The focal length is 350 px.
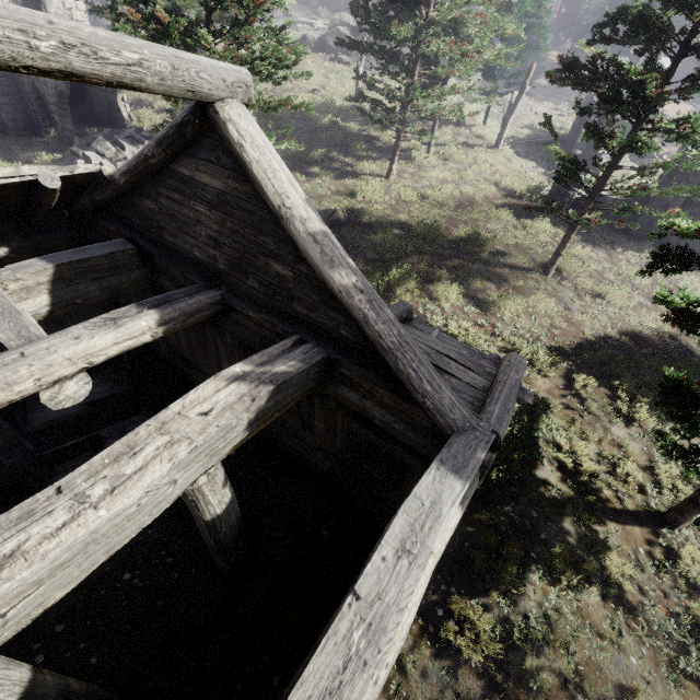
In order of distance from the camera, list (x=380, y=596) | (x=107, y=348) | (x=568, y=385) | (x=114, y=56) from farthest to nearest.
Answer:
(x=568, y=385) > (x=107, y=348) > (x=114, y=56) > (x=380, y=596)

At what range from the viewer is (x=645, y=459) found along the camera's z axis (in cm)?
908

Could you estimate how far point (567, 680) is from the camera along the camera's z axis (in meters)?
5.57

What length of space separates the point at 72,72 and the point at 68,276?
3402mm

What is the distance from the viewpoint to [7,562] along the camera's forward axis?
2.49 metres

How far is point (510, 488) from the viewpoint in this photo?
25.6 feet

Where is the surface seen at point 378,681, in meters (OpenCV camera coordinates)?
(0.22, 2.47, 2.60)

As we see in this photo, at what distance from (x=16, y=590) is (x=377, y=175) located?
21799mm

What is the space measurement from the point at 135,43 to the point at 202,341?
4792 millimetres

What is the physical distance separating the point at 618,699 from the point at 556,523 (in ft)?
8.76

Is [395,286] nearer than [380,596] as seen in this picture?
No

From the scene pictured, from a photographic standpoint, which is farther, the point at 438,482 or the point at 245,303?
the point at 245,303

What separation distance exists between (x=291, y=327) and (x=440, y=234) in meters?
13.1

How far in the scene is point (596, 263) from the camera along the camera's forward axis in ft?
54.3

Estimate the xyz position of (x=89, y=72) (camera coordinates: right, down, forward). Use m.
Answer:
(-2.39, -2.54, 3.21)

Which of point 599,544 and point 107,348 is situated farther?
point 599,544

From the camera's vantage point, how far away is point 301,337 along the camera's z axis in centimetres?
487

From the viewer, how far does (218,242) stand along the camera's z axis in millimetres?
5312

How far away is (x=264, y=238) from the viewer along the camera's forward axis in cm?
475

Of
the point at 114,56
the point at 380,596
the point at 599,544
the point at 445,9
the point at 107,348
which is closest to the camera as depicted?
the point at 380,596

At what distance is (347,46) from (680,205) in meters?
18.6

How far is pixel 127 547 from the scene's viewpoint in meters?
6.60

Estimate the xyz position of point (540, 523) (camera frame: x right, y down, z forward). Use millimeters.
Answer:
(4045, 3674, 7418)
